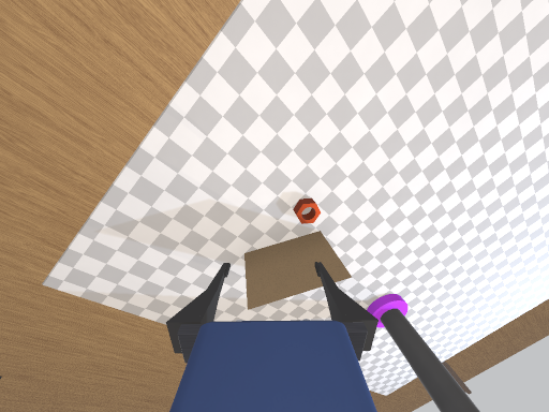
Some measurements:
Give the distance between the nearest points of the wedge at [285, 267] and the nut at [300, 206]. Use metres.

0.031 m

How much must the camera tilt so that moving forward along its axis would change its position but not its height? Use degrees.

61°

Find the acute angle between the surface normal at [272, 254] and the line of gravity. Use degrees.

90°

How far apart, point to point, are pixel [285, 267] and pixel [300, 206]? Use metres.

0.085 m

